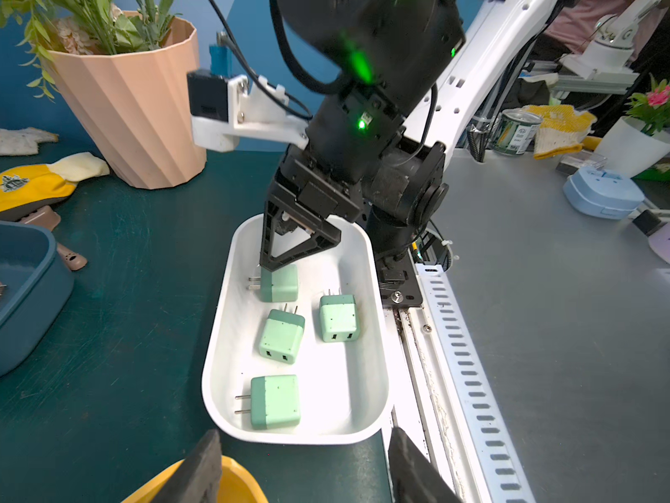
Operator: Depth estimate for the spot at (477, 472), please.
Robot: 0.257 metres
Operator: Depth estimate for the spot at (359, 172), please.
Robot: 0.216 metres
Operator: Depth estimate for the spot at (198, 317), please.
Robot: 0.306 metres
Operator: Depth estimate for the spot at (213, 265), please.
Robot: 0.353 metres
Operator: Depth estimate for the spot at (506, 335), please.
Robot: 0.357 metres
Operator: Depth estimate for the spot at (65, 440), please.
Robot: 0.214 metres
